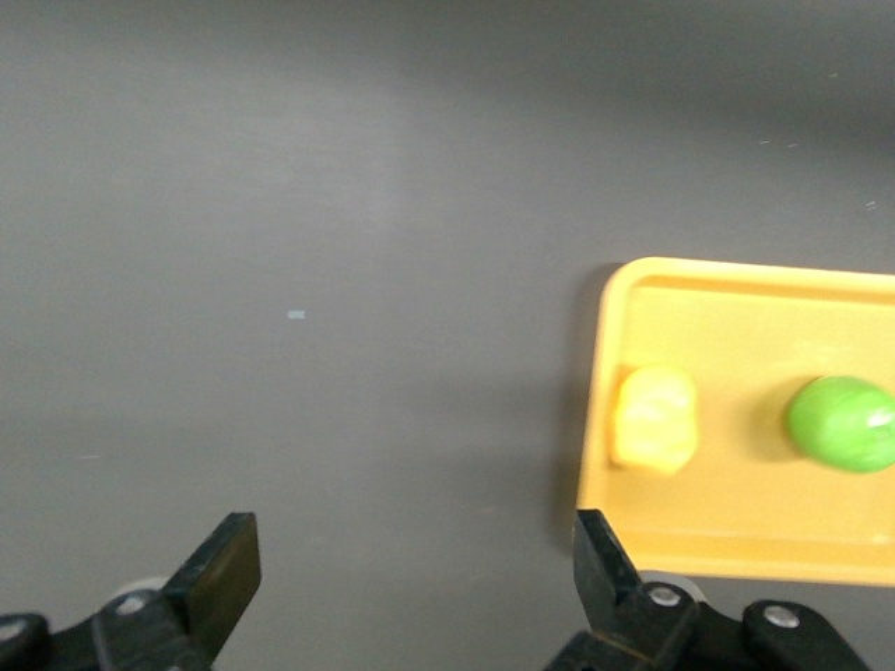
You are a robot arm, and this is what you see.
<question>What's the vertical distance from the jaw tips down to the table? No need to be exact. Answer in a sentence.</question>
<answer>The drop is 0.29 m.</answer>
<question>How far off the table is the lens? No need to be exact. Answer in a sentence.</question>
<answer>The camera is at 0.44 m.</answer>
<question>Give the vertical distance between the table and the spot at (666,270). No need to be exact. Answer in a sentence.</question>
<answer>Its height is 0.03 m.</answer>
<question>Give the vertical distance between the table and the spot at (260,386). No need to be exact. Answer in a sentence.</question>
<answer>It's 0.00 m up.</answer>
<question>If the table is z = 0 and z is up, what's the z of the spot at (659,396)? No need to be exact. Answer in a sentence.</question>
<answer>It's 0.05 m up.</answer>
